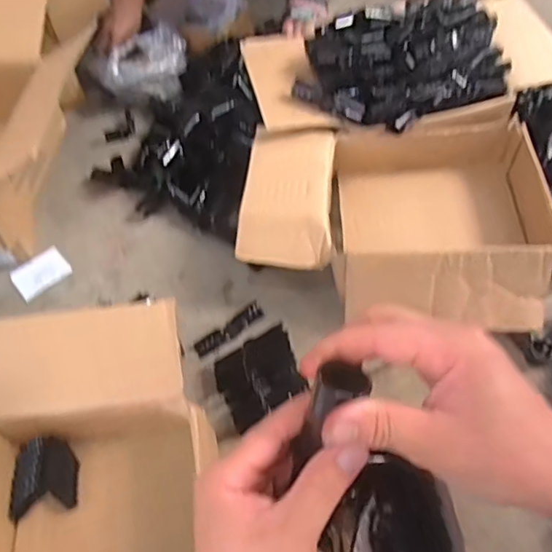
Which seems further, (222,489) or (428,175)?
(428,175)

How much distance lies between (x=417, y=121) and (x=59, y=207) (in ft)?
2.295

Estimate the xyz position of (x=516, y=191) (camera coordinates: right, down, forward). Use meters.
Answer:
(0.409, -0.145, 0.947)

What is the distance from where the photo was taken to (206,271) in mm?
980

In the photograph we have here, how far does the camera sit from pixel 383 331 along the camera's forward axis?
0.992 feet

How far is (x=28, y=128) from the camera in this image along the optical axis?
2.809 feet

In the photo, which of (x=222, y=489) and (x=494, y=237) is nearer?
(x=222, y=489)

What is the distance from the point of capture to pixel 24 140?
0.849 meters

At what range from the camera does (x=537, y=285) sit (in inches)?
32.62

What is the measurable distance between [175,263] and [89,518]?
44.1 cm

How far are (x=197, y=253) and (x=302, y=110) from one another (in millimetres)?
315

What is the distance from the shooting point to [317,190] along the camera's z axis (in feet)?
2.907

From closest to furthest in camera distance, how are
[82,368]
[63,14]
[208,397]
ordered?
[82,368] → [208,397] → [63,14]

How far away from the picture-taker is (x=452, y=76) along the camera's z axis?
965 millimetres

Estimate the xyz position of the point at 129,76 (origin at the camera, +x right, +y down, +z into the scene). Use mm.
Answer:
(-316, -430, 1160)

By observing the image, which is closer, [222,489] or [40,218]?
[222,489]

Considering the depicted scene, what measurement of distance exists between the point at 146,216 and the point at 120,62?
37.0 centimetres

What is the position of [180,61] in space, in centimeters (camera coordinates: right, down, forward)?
(-21.2, -47.4, 119.8)

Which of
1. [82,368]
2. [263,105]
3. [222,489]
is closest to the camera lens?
[222,489]

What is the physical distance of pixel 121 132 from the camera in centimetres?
115.8

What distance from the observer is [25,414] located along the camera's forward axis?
2.309 feet

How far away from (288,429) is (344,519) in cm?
47.7

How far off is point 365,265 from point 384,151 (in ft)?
0.827
